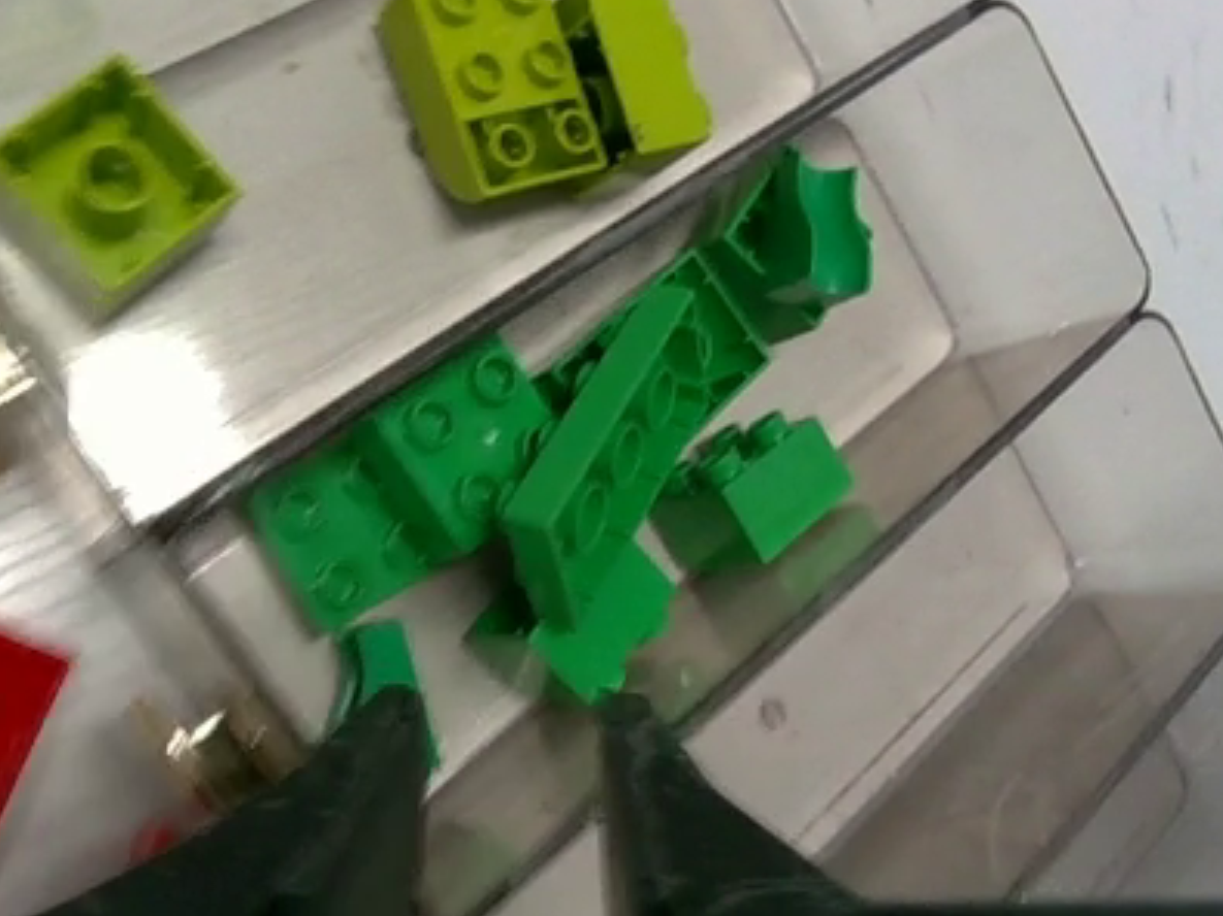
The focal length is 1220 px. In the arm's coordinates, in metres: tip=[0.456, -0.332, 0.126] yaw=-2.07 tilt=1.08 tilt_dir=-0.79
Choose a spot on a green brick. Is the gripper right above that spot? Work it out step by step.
Green brick: at (345, 552)
Going straight down, the gripper lands at: (273, 723)
Error right in the picture: about 0.010 m
Error up in the picture: about 0.034 m
Picture right, in the arm's axes = (cos(yaw), sin(yaw)) = (cos(-2.07), sin(-2.07)) = (-0.479, -0.878)
Picture up, in the arm's axes = (-sin(yaw), cos(yaw)) = (0.878, -0.479)
Move = error right * picture right + error up * picture up = 0.010 * (-0.479, -0.878) + 0.034 * (0.878, -0.479) = (0.025, -0.025) m
Target = tip + move = (0.456, -0.332) + (0.025, -0.025) = (0.481, -0.357) m
Length of the move = sqrt(0.025^2 + (-0.025)^2) = 0.035 m
Lined up (within 0.02 m)? 0.035 >= 0.02, so no
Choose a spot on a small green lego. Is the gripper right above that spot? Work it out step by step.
Small green lego: at (113, 190)
Going straight down, the gripper lands at: (273, 723)
Error right in the picture: about -0.038 m
Error up in the picture: about 0.095 m
Picture right, in the arm's axes = (cos(yaw), sin(yaw)) = (cos(-2.07), sin(-2.07)) = (-0.479, -0.878)
Picture up, in the arm's axes = (-sin(yaw), cos(yaw)) = (0.878, -0.479)
Move = error right * picture right + error up * picture up = -0.038 * (-0.479, -0.878) + 0.095 * (0.878, -0.479) = (0.102, -0.012) m
Target = tip + move = (0.456, -0.332) + (0.102, -0.012) = (0.558, -0.344) m
Length of the move = sqrt(0.102^2 + (-0.012)^2) = 0.103 m
Lined up (within 0.02 m)? 0.103 >= 0.02, so no
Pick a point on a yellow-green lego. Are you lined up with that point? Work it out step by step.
Yellow-green lego: at (484, 66)
Going straight down, the gripper lands at: (273, 723)
Error right in the picture: about 0.032 m
Error up in the picture: about 0.135 m
Picture right, in the arm's axes = (cos(yaw), sin(yaw)) = (cos(-2.07), sin(-2.07)) = (-0.479, -0.878)
Picture up, in the arm's axes = (-sin(yaw), cos(yaw)) = (0.878, -0.479)
Move = error right * picture right + error up * picture up = 0.032 * (-0.479, -0.878) + 0.135 * (0.878, -0.479) = (0.103, -0.093) m
Target = tip + move = (0.456, -0.332) + (0.103, -0.093) = (0.559, -0.425) m
Length of the move = sqrt(0.103^2 + (-0.093)^2) = 0.139 m
Lined up (within 0.02 m)? 0.139 >= 0.02, so no
